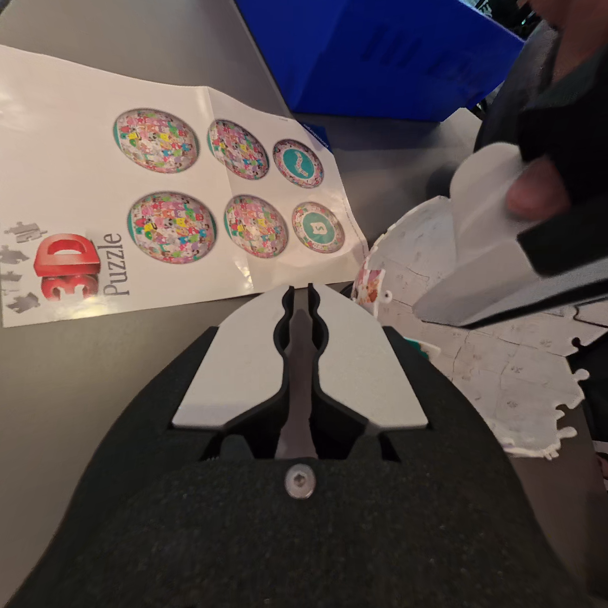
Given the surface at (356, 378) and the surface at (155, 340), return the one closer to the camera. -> the surface at (356, 378)
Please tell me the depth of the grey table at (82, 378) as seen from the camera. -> 4.3 in
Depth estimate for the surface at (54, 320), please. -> 4.4 in
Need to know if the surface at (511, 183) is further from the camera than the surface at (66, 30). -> no
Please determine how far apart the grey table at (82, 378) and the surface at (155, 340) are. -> 1.2 in
